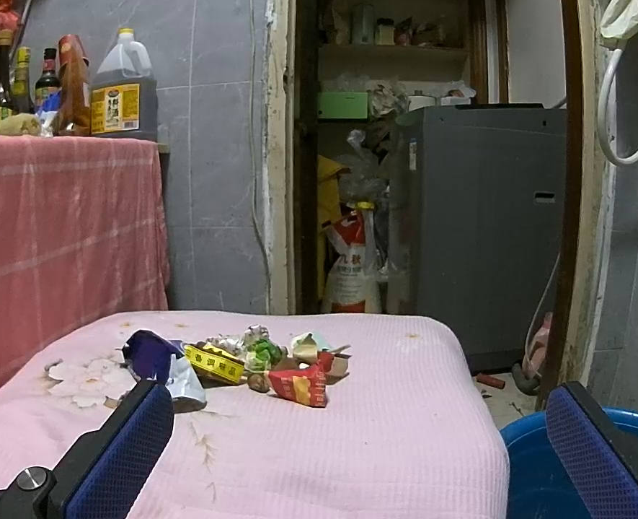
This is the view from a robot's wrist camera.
camera to point x=459, y=377 distance pls
Use centimetres. Leave out the unit. -> 37.9
Compare the depth of point x=88, y=289 and the wrappers near x=253, y=361. Which is farther? -> point x=88, y=289
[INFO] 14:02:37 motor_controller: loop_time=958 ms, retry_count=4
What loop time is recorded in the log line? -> The recorded loop time is 958 ms.
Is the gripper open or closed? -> The gripper is open.
Which one is more in the foreground, point x=547, y=133 or point x=83, y=146? -> point x=83, y=146
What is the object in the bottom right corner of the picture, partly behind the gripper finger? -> It is a blue plastic tub or bucket.
Less than 30 centimetres from the camera: is that where point x=610, y=11 is? Reply YES or NO. -> NO
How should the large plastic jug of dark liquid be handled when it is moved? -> Keep it upright and grip it firmly.
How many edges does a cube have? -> Twelve edges.
